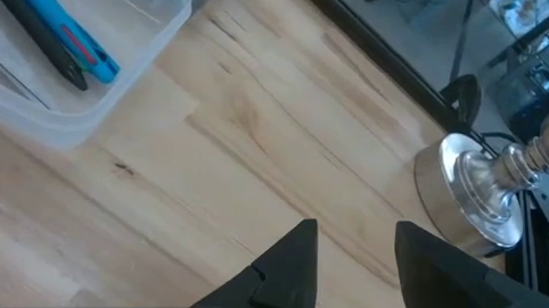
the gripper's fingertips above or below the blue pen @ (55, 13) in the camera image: below
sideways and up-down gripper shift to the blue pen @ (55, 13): 6.3 inches to the left, 2.6 inches up
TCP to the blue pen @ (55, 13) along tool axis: 4.9 inches
